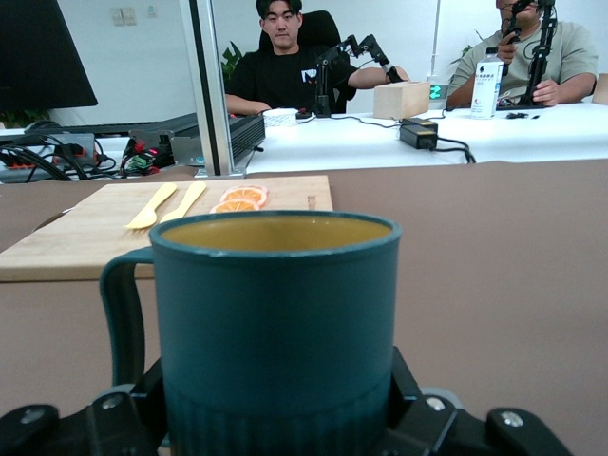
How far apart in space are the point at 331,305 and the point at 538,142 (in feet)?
2.833

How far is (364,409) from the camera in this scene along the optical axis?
0.107 meters

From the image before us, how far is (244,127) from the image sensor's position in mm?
767

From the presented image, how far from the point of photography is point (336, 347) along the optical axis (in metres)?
0.097

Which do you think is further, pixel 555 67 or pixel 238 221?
pixel 555 67

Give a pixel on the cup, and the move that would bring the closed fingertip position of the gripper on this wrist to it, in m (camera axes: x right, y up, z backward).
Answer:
[275,313], offset (0.003, 0.042, 0.073)

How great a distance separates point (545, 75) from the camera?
132.2cm

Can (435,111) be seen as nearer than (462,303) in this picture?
No

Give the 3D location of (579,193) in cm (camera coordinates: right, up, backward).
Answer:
(35.7, 5.1, -47.8)

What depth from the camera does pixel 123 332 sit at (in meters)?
0.138

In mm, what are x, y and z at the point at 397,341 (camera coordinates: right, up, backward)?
(61, -74, -248)

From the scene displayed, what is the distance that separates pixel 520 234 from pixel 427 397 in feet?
1.081

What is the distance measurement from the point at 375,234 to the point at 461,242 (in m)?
0.274

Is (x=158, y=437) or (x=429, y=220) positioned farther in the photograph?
(x=429, y=220)

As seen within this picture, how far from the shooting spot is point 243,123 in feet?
2.584

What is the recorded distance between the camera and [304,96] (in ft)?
5.678

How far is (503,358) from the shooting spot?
23.0 cm
